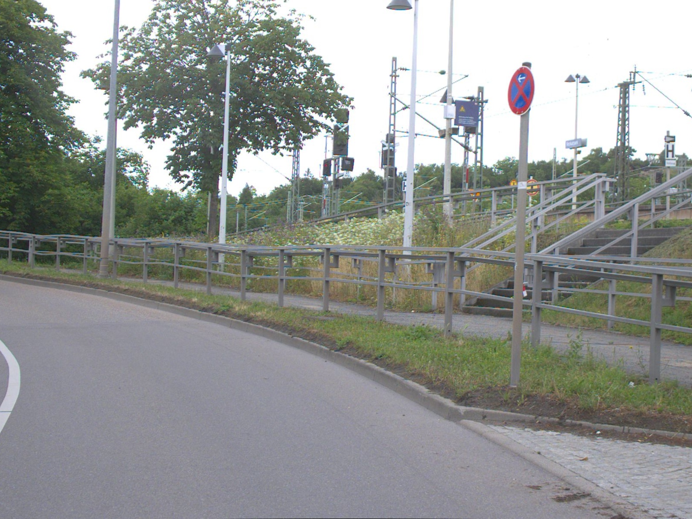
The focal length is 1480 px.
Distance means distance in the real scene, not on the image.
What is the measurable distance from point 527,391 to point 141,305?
17.0 m

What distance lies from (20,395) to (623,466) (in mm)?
6386

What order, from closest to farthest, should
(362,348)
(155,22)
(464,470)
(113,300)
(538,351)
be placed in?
(464,470)
(538,351)
(362,348)
(113,300)
(155,22)

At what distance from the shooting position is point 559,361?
14.6 m

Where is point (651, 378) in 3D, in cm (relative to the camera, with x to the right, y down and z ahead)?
(276, 107, 1340)

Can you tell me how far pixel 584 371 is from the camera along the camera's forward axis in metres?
13.5

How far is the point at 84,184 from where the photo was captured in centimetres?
6149

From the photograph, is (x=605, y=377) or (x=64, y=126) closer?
(x=605, y=377)

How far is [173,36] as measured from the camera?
4144 centimetres

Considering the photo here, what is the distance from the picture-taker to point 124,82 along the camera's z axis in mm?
42715

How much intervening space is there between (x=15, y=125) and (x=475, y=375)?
42522 mm

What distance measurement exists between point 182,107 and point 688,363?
94.4ft

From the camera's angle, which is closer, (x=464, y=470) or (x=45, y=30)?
(x=464, y=470)

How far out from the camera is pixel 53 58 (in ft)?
179

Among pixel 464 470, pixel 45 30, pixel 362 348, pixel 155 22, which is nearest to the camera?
pixel 464 470

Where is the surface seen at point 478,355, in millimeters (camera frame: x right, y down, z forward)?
(1337, 959, 14926)

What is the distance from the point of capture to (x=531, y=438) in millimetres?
11260

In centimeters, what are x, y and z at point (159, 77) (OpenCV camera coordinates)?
(-536, -521, 4265)

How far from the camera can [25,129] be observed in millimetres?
53808

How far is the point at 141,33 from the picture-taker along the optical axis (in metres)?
41.2

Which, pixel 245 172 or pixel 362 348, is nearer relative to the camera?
pixel 362 348

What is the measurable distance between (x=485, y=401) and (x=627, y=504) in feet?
11.6

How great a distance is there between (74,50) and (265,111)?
1521cm
